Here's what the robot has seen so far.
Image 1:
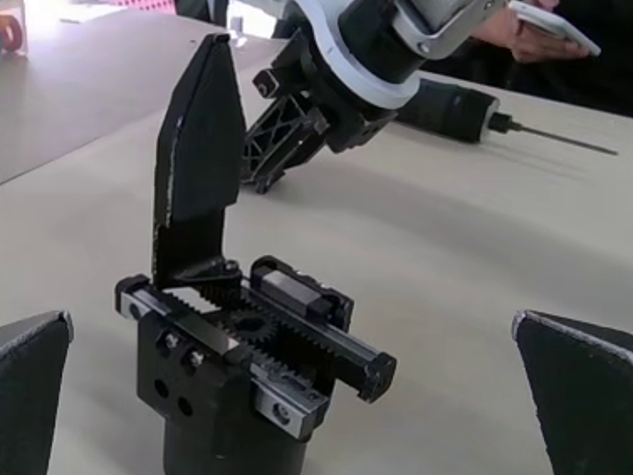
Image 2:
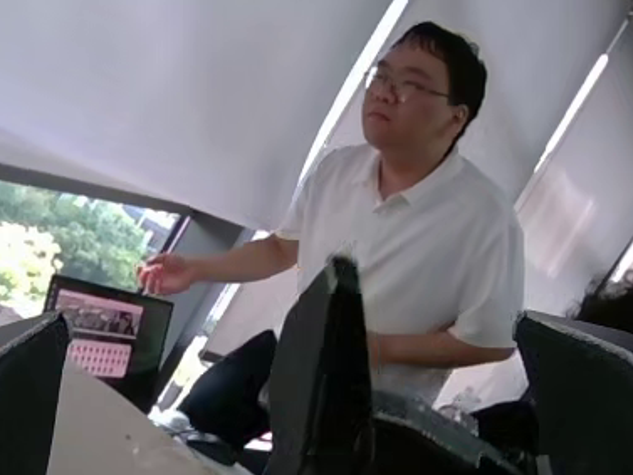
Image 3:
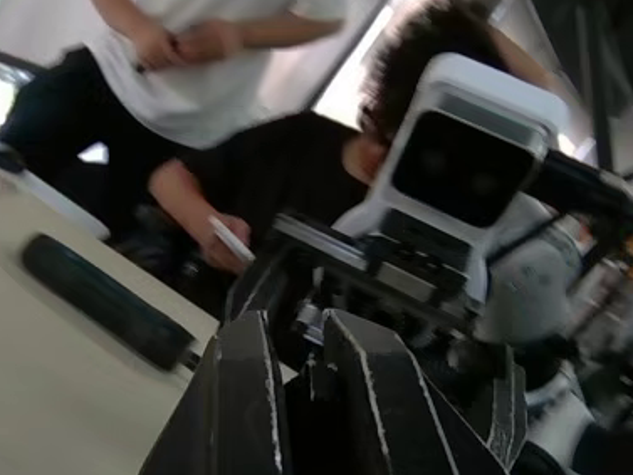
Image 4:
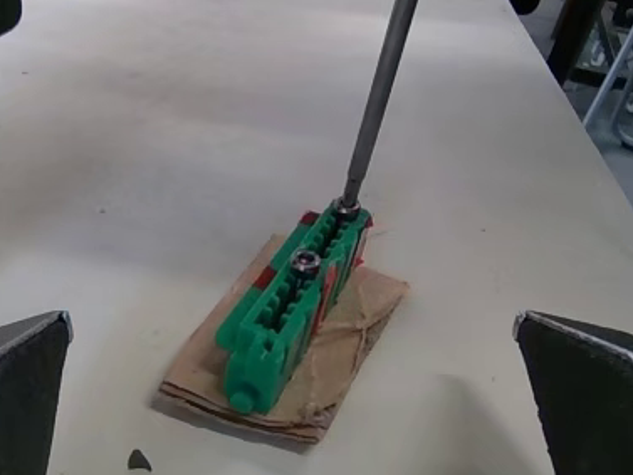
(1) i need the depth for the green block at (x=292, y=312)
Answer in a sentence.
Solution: That's 10.5 cm.
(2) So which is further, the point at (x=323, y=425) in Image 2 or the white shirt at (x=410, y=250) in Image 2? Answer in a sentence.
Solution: The white shirt at (x=410, y=250) in Image 2 is further away.
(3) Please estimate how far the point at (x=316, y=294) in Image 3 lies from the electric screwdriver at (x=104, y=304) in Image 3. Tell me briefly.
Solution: Straight line: 35.6 cm.
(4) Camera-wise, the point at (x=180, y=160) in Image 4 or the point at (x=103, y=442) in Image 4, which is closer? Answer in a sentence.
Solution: The point at (x=103, y=442) in Image 4 is closer to the camera.
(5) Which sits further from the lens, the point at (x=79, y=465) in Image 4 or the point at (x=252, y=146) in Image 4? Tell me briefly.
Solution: The point at (x=252, y=146) in Image 4, I'd say.
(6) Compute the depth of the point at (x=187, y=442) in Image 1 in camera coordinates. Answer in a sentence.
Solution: It's roughly 19.0 cm from the lens.
